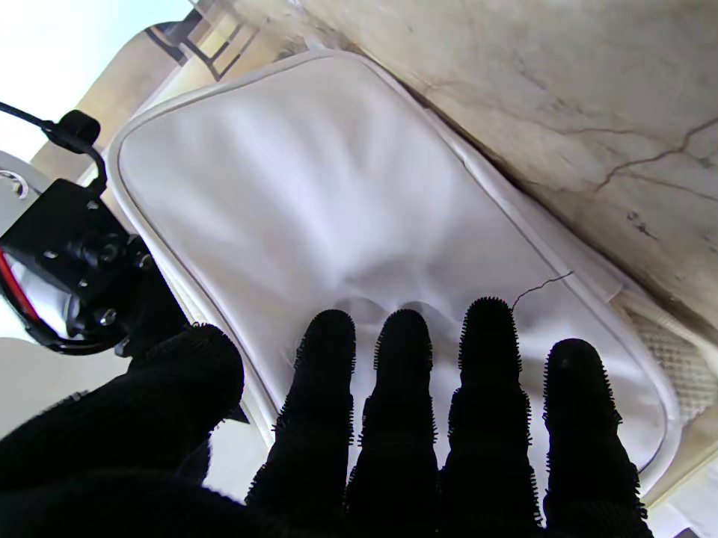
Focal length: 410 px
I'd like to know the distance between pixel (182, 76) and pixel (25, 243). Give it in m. Around 0.857 metres
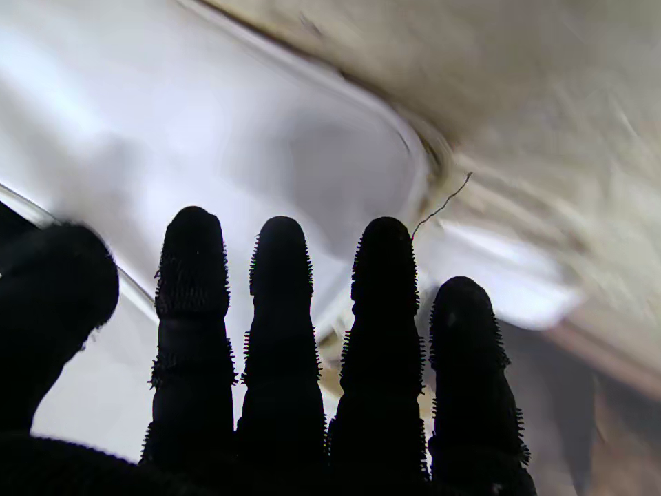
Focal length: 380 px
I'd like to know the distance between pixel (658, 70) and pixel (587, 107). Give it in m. Around 0.022 metres
